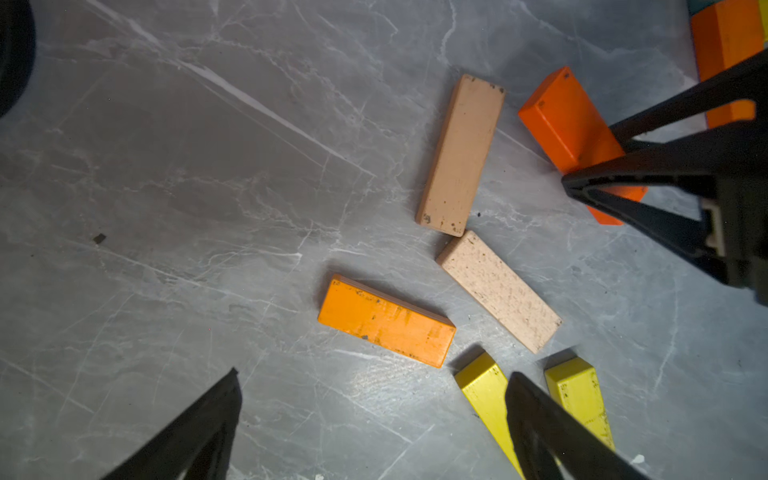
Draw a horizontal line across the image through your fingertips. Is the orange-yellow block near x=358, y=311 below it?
No.
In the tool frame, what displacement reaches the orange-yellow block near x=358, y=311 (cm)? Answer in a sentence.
Measured from the fingertips in gripper coordinates, the orange-yellow block near x=358, y=311 lies 1.1 cm to the left, 2.7 cm down and 6.8 cm forward.
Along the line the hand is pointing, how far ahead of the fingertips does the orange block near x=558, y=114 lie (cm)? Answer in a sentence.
In the gripper's forward direction, the gap from the tips to the orange block near x=558, y=114 measures 9.7 cm.
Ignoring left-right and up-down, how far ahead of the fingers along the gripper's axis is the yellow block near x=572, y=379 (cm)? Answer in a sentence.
Looking down the gripper's axis, the fingertips are behind the yellow block near x=572, y=379 by 5.9 cm.
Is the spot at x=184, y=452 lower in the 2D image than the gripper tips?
Yes.
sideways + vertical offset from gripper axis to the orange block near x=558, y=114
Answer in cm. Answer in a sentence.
The in-plane displacement from the gripper axis to the orange block near x=558, y=114 amounts to 10.0 cm to the right and 7.8 cm up.
